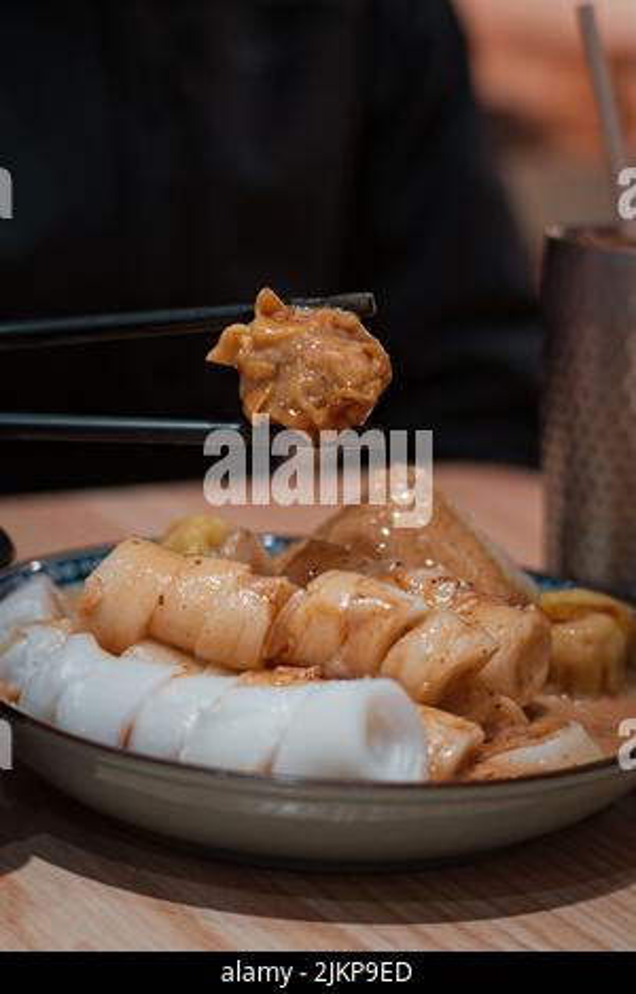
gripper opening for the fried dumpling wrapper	0.042 m
